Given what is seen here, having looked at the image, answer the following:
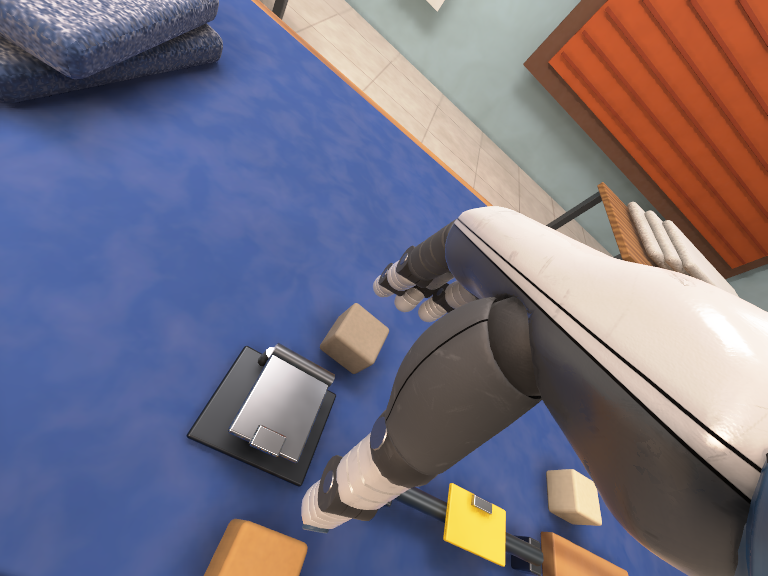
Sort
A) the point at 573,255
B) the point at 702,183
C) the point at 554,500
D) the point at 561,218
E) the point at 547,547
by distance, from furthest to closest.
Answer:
1. the point at 702,183
2. the point at 561,218
3. the point at 554,500
4. the point at 547,547
5. the point at 573,255

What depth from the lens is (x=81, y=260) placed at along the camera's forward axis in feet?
1.027

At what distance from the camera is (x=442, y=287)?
281mm

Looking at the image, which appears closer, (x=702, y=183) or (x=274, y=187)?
(x=274, y=187)

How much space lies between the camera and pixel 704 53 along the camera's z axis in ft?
8.802

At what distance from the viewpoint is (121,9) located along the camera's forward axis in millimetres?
365

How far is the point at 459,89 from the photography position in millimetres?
3473

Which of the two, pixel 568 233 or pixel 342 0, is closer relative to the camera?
pixel 342 0

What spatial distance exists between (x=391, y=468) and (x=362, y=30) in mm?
3888

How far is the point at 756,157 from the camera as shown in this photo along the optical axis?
3082mm

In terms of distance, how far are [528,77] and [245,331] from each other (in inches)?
154.29

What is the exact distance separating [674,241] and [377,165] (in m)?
2.347

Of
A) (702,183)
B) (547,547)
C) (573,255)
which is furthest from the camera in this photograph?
(702,183)

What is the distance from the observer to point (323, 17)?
108.19 inches

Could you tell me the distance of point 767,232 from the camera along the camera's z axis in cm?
351.8

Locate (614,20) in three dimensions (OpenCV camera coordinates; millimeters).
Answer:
(1881, -2182, 2672)

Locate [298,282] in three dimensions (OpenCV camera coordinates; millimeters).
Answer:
(-115, -7, 439)

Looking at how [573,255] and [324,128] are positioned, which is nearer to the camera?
[573,255]

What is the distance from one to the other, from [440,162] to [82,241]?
2.547ft

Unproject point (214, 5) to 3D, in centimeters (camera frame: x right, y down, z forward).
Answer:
(-25.2, -41.9, 48.6)

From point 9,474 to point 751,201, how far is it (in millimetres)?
5191

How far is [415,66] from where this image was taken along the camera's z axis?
134.99 inches

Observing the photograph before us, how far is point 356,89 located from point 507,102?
3.311 metres
